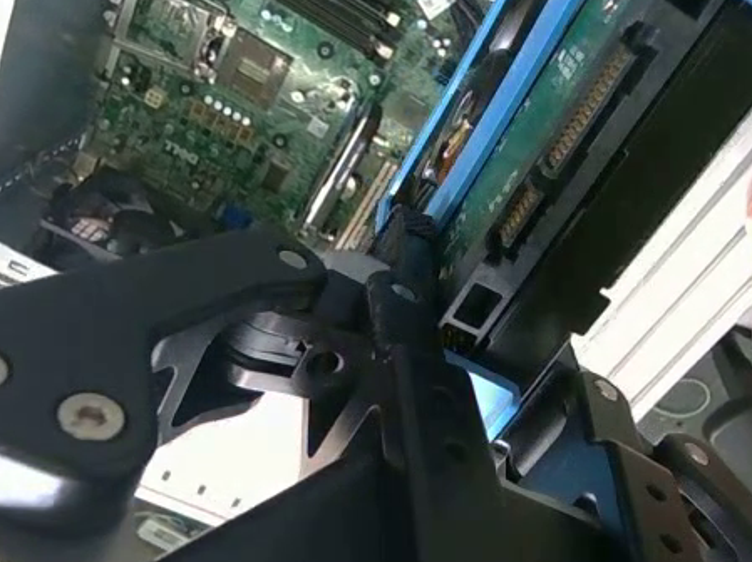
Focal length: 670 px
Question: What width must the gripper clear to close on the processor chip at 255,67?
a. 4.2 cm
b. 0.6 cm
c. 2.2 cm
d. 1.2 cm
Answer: a

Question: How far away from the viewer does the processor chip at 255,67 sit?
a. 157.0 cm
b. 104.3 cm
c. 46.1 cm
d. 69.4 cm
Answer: c

